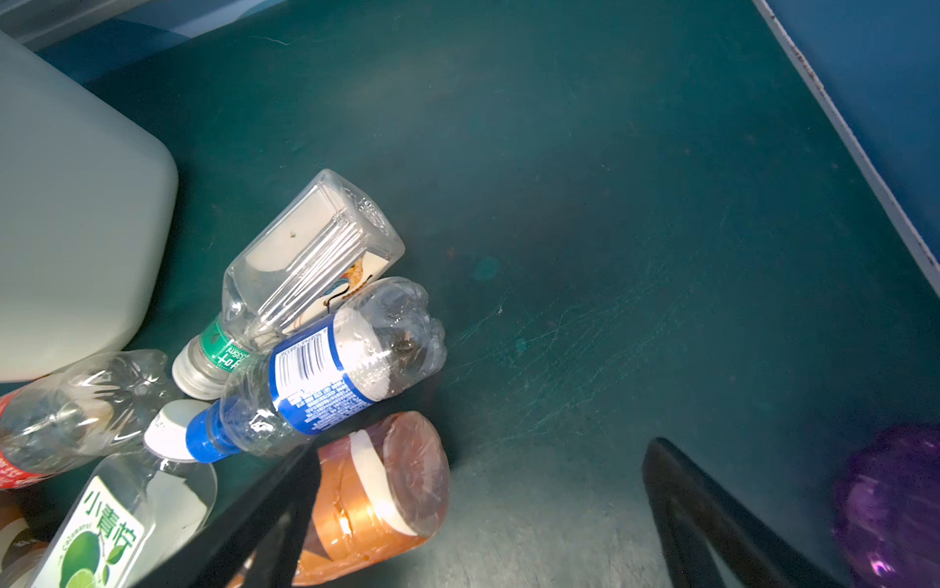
L/R offset from the fingertips to the brown bottle located at (376, 489) ... left 4.2 cm
forward distance from the gripper tips along the tool axis to the brown bottle located at (376, 489) ... 2.8 cm
